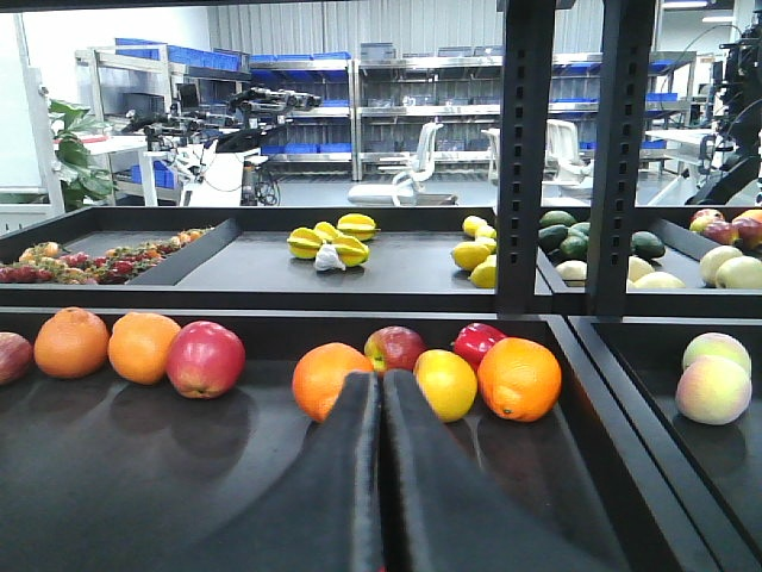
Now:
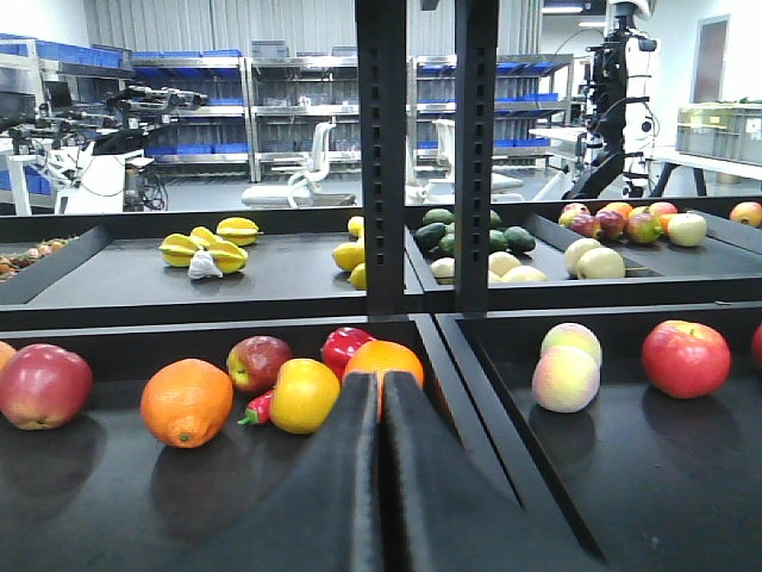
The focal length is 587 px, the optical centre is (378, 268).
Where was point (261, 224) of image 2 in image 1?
[378, 221]
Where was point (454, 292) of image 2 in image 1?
[586, 295]
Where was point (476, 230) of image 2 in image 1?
[617, 232]
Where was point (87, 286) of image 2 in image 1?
[225, 273]
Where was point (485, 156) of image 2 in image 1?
[631, 157]
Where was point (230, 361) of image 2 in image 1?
[368, 348]
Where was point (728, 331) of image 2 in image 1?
out of view
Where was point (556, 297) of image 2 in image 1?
[698, 305]
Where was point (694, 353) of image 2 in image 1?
out of view
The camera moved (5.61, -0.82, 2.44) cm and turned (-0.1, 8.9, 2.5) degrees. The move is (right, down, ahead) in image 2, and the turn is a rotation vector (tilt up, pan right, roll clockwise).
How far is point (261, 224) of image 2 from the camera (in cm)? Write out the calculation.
Match in image 1: (378, 221)
Lens distortion: small
Corrected for the turn = (378, 221) rotated by (0.1, -8.9, -2.5) degrees = (284, 221)
Parallax in x = 284 − 261 = 23 px
Pixels from centre = 284 − 378 = -94 px
Depth = (focal length × move right − pixels from centre × move ahead) ÷ parallax = (587 × 5.61 − (-94) × 2.44) ÷ 23 = (3293.07 − (-229.36)) ÷ 23 = 3522.43 ÷ 23 = 153.1 cm
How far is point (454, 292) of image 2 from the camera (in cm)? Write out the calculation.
Match in image 1: (586, 295)
Lens distortion: small
Corrected for the turn = (586, 295) rotated by (0.1, -8.9, -2.5) degrees = (489, 286)
Parallax in x = 489 − 454 = 35 px
Pixels from centre = 489 − 378 = 111 px
Depth = (focal length × move right − pixels from centre × move ahead) ÷ parallax = (587 × 5.61 − 111 × 2.44) ÷ 35 = (3293.07 − 270.84) ÷ 35 = 3022.23 ÷ 35 = 86.3 cm
